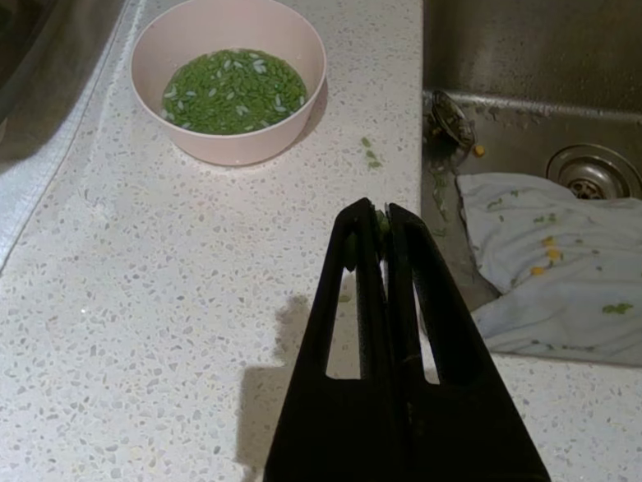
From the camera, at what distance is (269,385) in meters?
0.297

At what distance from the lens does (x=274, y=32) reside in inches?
14.91

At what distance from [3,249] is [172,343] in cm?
12.6

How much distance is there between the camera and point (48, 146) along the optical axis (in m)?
0.367

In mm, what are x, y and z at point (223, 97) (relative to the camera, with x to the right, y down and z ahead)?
(-68, -100, 370)

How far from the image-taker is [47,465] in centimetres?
28.0

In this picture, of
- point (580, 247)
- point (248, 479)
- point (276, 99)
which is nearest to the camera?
point (248, 479)

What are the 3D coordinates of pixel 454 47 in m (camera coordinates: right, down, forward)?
(0.144, -0.209, 0.570)

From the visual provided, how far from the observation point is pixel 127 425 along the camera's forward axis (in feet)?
0.947

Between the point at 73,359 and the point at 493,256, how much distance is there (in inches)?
15.62

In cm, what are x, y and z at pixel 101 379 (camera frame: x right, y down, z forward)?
(-12.4, 7.8, 30.0)

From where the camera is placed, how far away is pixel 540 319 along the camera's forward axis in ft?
1.634

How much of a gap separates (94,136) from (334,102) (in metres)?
0.170

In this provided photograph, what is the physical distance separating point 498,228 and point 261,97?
0.301 metres

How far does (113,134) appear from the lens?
0.374 meters

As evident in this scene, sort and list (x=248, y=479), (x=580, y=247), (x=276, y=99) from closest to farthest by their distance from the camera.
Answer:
(x=248, y=479) → (x=276, y=99) → (x=580, y=247)

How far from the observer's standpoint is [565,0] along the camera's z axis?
514mm

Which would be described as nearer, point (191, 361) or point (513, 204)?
point (191, 361)

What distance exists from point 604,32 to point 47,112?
529 millimetres

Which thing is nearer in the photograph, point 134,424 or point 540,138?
point 134,424

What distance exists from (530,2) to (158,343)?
470mm

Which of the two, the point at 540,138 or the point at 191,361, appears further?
the point at 540,138

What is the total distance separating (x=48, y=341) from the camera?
309 millimetres
